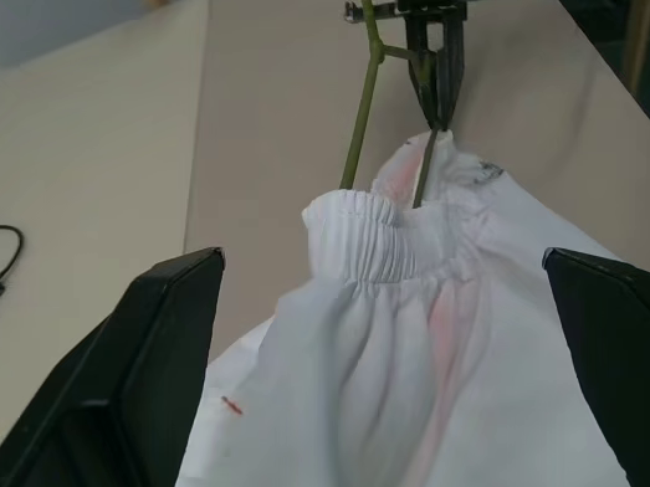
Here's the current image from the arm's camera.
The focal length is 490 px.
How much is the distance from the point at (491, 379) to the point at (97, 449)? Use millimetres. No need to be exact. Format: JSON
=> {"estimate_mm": 250}
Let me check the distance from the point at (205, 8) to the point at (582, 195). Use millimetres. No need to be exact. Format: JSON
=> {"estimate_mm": 621}
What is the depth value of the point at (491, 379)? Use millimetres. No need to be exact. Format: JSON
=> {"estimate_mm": 274}
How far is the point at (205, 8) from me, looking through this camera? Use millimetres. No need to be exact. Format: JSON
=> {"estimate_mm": 726}
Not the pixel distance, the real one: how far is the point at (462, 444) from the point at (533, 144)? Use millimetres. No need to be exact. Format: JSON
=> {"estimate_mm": 224}
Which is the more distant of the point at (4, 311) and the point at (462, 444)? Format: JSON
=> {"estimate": "point at (4, 311)"}
